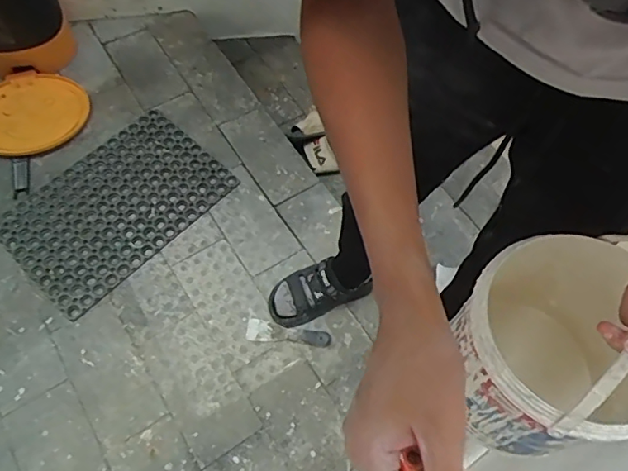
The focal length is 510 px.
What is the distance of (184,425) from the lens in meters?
1.11

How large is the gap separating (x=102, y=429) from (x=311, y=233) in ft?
2.17

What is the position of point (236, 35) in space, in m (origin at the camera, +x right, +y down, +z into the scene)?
(-0.270, -0.693, 1.762)

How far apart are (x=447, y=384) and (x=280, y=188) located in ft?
3.72

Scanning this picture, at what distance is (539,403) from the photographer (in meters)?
0.42

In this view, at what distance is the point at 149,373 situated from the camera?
1153 mm

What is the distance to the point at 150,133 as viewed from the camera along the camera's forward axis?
1438 mm

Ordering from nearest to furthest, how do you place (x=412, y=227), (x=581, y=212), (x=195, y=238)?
(x=412, y=227), (x=581, y=212), (x=195, y=238)

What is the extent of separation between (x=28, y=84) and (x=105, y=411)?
986mm

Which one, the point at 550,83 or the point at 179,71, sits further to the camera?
the point at 179,71

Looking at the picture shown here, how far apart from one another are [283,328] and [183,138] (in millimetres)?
624

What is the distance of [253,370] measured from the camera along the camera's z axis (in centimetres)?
117.7

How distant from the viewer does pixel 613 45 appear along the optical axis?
397mm

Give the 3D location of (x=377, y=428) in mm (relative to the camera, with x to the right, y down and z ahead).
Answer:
(34, 105, 281)

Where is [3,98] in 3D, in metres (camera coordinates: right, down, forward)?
(-0.909, -0.400, 1.465)

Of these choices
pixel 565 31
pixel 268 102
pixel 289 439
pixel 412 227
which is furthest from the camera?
pixel 268 102

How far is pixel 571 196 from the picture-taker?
20.37 inches

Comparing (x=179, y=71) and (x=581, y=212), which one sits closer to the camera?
(x=581, y=212)

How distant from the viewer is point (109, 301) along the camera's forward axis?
1.22 m

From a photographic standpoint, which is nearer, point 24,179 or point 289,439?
point 289,439

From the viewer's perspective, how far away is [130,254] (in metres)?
1.27

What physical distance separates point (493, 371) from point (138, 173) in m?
1.16

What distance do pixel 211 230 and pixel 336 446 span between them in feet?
1.96
